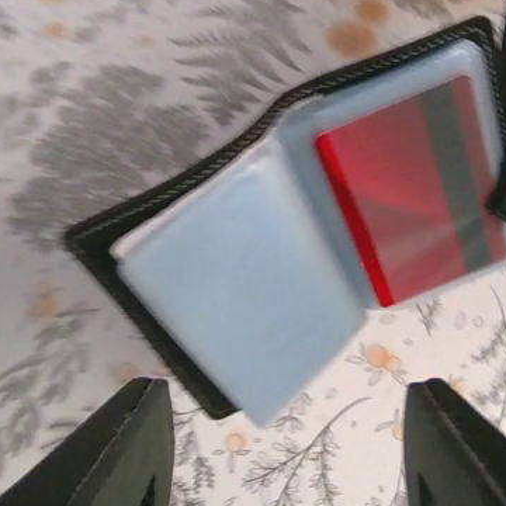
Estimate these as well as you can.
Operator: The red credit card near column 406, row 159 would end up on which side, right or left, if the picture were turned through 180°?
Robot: left
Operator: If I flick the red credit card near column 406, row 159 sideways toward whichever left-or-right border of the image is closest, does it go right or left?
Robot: right
